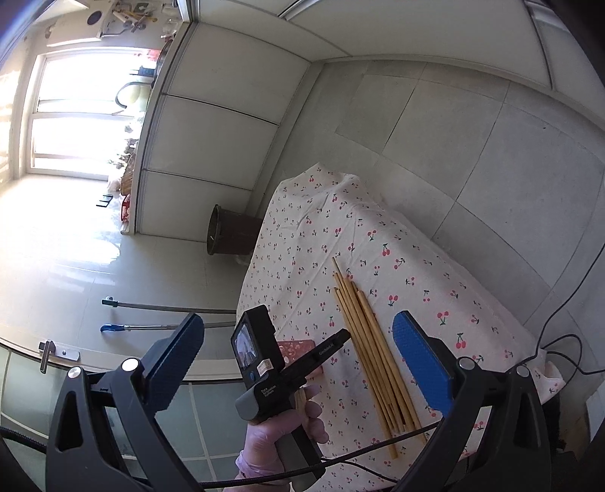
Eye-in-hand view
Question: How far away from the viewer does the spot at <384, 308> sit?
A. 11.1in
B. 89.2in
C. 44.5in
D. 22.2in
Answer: A

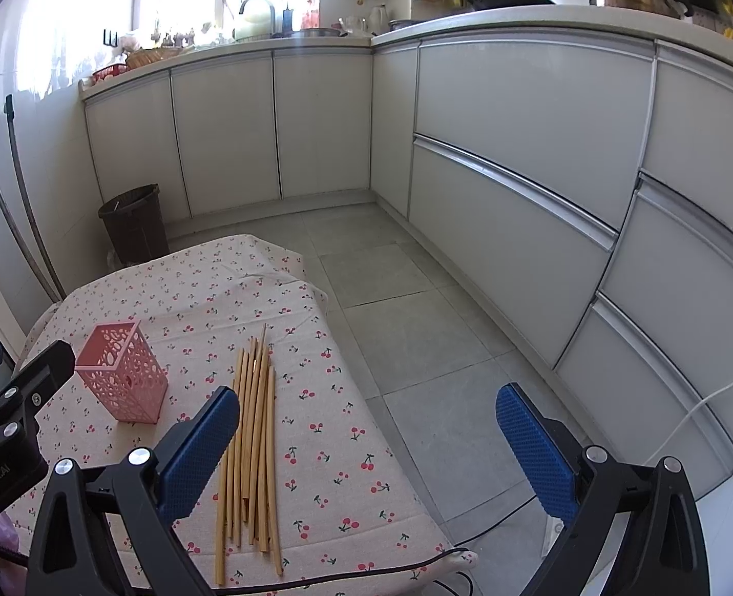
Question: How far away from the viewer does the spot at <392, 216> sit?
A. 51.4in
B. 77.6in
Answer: A

